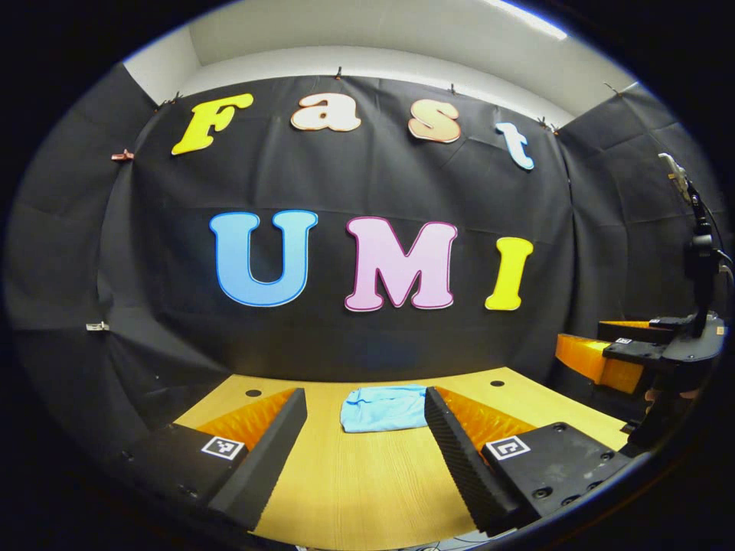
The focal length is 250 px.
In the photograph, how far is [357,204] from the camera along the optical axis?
72.0 centimetres

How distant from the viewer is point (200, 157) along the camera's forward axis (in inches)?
24.77

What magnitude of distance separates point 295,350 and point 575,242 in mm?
1236

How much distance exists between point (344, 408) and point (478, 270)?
0.660 meters

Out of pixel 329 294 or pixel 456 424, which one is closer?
pixel 456 424

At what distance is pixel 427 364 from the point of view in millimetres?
809

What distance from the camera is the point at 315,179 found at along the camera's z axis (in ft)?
2.305

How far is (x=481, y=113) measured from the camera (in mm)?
773

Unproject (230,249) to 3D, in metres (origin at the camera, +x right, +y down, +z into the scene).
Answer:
(-0.413, -0.092, 0.665)

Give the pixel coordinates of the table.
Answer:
(367, 490)

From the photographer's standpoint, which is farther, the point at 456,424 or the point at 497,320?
the point at 497,320

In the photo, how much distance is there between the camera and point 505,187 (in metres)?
0.771

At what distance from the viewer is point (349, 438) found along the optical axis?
0.473 metres

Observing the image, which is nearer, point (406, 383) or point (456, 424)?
point (456, 424)

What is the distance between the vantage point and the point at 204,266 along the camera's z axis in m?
0.656

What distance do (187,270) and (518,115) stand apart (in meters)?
1.610

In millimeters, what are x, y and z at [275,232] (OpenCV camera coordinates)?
(-271, -145, 685)

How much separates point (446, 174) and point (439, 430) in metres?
0.845
